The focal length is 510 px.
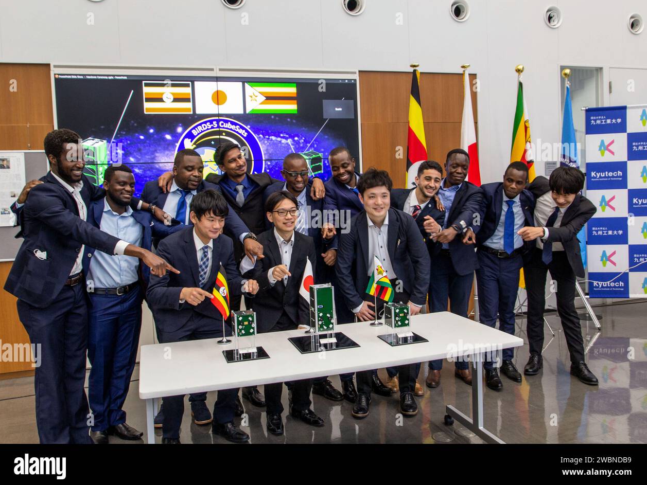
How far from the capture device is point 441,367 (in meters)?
4.20

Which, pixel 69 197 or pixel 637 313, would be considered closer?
pixel 69 197

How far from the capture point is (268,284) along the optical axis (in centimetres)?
304

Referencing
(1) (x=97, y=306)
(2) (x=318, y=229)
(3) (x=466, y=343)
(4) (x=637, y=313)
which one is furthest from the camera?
(4) (x=637, y=313)

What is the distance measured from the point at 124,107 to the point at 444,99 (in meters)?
3.40

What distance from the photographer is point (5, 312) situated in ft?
15.0

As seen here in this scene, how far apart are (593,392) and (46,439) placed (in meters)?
3.56

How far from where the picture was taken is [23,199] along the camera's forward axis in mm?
2844

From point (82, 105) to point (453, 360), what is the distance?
405cm

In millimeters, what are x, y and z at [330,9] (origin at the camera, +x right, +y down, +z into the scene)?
(70, -2448, 5374)

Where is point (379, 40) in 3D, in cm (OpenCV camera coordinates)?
(60, -218, 553)

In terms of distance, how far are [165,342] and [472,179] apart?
3756mm

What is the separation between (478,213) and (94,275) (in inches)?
105

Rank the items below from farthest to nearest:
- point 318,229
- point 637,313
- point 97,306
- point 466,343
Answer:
point 637,313
point 318,229
point 97,306
point 466,343

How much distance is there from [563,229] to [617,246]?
92.4 inches

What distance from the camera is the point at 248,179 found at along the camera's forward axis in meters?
3.76

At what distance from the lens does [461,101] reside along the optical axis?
19.3 feet

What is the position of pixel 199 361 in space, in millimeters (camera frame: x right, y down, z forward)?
(-588, 564, 2422)

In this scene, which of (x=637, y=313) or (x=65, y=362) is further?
(x=637, y=313)

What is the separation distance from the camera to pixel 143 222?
3151mm

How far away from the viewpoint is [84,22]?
4732mm

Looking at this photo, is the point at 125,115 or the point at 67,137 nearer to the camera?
the point at 67,137

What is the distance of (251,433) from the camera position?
10.7ft
